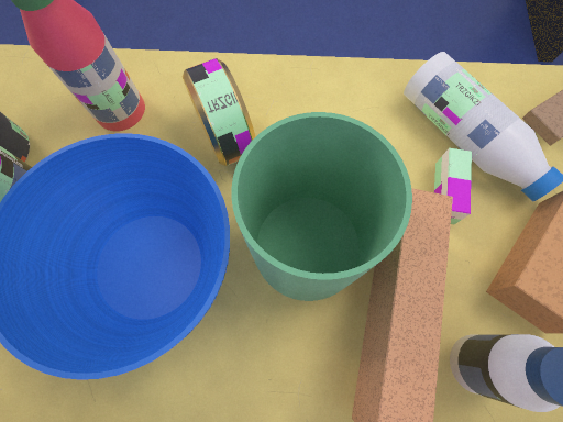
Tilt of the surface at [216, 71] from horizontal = 11°
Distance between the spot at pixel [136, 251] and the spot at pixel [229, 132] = 13.2 cm
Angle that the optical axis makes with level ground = 71°
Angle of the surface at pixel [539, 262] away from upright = 90°
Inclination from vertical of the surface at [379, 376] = 2°
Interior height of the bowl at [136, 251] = 8.0 cm
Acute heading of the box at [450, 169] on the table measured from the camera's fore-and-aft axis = 12°
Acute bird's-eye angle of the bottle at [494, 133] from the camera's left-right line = 53°
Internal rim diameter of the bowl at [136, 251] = 15.5 cm
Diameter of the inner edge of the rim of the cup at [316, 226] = 9.0 cm
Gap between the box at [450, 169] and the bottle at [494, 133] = 0.4 cm
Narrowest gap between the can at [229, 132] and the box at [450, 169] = 16.3 cm
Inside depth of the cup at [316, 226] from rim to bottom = 12.8 cm
